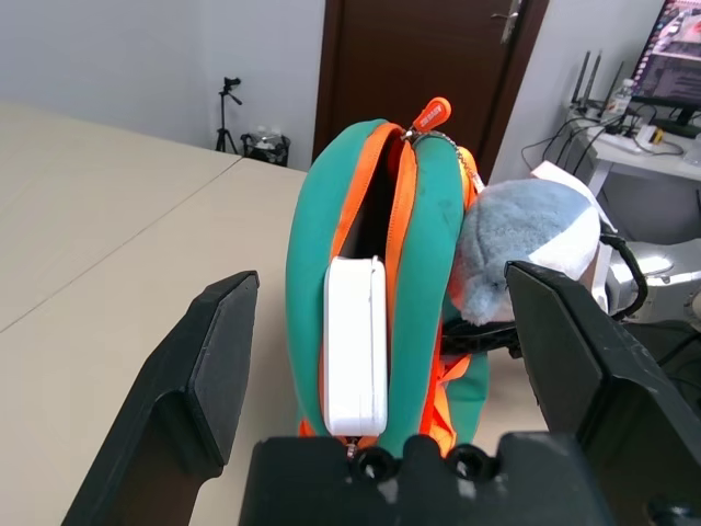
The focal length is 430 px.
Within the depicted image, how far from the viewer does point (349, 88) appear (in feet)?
7.293

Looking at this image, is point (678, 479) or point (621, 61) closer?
point (678, 479)

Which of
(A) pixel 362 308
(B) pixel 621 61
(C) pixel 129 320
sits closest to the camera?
(A) pixel 362 308

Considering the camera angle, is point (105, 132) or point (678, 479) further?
point (105, 132)

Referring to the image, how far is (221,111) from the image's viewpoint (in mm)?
2371

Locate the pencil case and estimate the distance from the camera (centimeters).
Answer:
(355, 345), 20.3 centimeters

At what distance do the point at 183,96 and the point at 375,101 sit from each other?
96.3cm

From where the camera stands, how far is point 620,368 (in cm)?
7.5

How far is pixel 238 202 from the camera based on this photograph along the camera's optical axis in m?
0.655

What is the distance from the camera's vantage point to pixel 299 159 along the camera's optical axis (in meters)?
2.428

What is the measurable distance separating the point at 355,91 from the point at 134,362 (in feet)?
6.914

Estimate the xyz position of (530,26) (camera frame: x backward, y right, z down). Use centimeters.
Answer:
(-196.8, 81.3, -109.6)

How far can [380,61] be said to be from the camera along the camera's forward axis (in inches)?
84.67

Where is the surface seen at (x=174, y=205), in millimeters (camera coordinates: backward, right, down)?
(-609, -250, -86)

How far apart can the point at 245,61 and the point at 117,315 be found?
2.132 metres

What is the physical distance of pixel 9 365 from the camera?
0.343m

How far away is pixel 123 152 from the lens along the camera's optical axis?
71.9cm

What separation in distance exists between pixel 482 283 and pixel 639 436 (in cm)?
13.0
